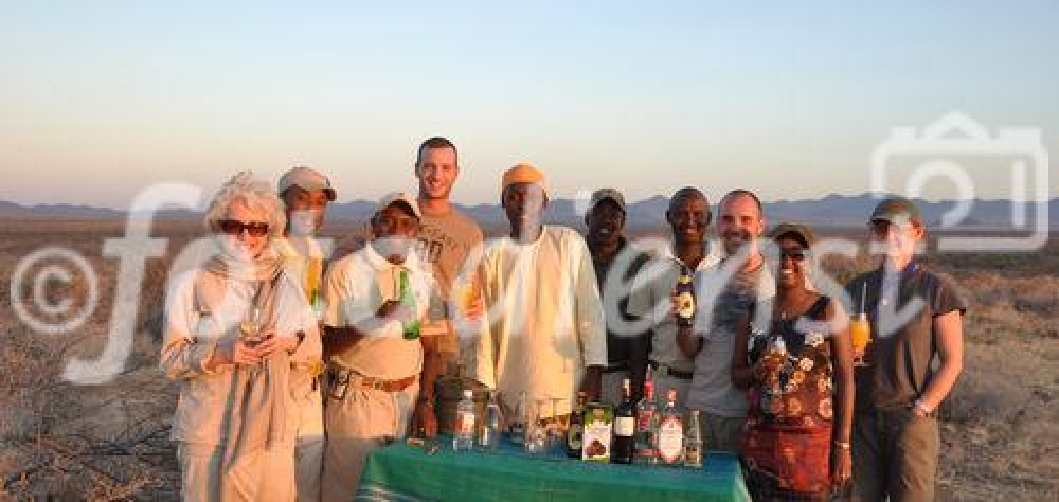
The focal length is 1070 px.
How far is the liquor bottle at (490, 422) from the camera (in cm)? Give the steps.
Edges: (489, 391), (489, 449)
Physical size: about 26.6 cm
Size in pixels = 449 - 391 = 58 px
Distance = focal length * physical size / size in pixels = 1070 * 26.6 / 58 = 490.7 cm
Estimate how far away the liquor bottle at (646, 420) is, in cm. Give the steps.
Edges: (647, 375), (647, 465)
Physical size: about 38.3 cm
Size in pixels = 465 - 375 = 90 px
Distance = focal length * physical size / size in pixels = 1070 * 38.3 / 90 = 455.3 cm
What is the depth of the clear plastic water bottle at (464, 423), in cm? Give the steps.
Edges: (468, 389), (462, 449)
Physical size: about 26.9 cm
Size in pixels = sqrt((468 - 462)^2 + (449 - 389)^2) = 60 px
Distance = focal length * physical size / size in pixels = 1070 * 26.9 / 60 = 479.7 cm
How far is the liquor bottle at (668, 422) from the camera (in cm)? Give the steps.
Edges: (671, 389), (671, 465)
Physical size: about 31.9 cm
Size in pixels = 465 - 389 = 76 px
Distance = focal length * physical size / size in pixels = 1070 * 31.9 / 76 = 449.1 cm
